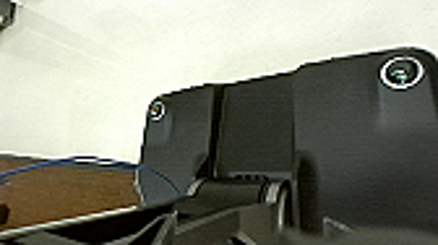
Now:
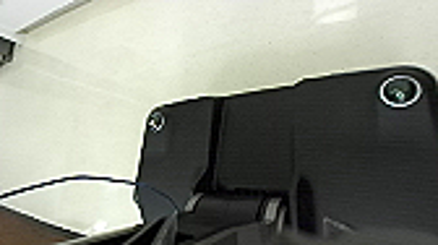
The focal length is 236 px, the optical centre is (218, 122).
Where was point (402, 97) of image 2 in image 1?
[404, 79]
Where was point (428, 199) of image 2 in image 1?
[429, 180]
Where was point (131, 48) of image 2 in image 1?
[131, 39]
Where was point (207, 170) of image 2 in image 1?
[209, 155]
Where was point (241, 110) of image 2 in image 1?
[241, 98]
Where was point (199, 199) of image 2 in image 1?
[201, 183]
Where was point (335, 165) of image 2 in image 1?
[335, 149]
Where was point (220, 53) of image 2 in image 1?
[220, 42]
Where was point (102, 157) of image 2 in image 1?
[105, 149]
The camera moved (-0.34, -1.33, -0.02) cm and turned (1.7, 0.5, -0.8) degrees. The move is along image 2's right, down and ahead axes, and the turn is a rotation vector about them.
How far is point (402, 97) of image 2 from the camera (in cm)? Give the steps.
In image 1: (404, 79)
Lens distortion: small
Corrected for the turn = (404, 79) rotated by (-1.7, -0.5, 0.8) degrees = (400, 89)
Disparity in y = 89 - 97 = -8 px, too small to triangulate
Estimated depth ≈ 38.3 cm
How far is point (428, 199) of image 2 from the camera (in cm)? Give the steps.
In image 1: (429, 180)
Lens distortion: small
Corrected for the turn = (429, 180) rotated by (-1.7, -0.5, 0.8) degrees = (426, 190)
Disparity in y = 190 - 199 = -9 px, too small to triangulate
Estimated depth ≈ 35.0 cm
